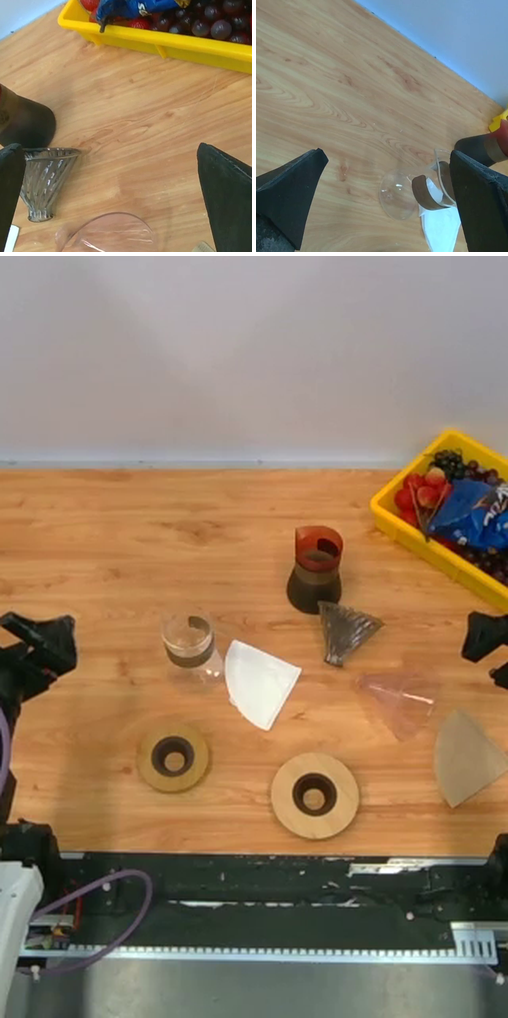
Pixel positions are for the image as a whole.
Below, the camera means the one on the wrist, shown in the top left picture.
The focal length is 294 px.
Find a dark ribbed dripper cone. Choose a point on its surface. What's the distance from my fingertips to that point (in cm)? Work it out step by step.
Where the fingertips would meet: at (99, 150), depth ≈ 14.9 cm
Dark ribbed dripper cone: at (46, 177), depth ≈ 34.8 cm
Ahead = object depth − fingertip depth = 34.8 − 14.9 = 19.9 cm
Right of the fingertips ≈ -7.0 cm
Down from the fingertips ≈ 5.7 cm
Total distance = √(ahead² + right² + down²) = √(19.9² + (-7.0)² + 5.7²) = 21.9 cm
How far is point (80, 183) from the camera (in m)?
0.38
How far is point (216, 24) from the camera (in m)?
0.30
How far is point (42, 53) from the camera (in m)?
0.56
